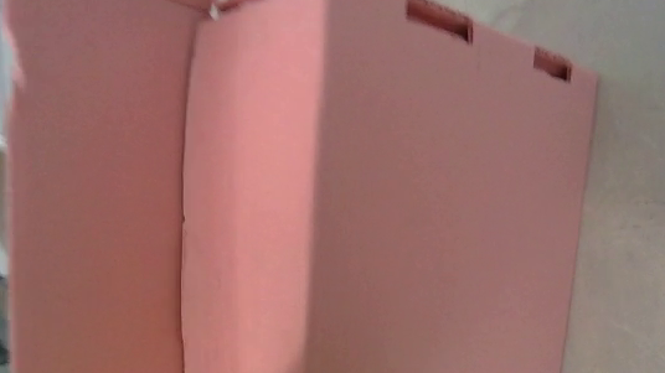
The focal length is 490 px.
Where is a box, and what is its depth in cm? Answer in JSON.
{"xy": [298, 202], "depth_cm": 8.4}
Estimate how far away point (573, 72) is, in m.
0.132
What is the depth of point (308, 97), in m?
0.081
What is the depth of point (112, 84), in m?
0.096
